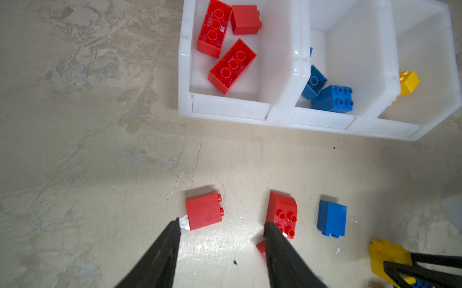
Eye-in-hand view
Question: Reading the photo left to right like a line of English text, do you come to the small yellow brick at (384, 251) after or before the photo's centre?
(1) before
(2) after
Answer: (2) after

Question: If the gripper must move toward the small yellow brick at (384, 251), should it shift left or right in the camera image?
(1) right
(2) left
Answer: (1) right

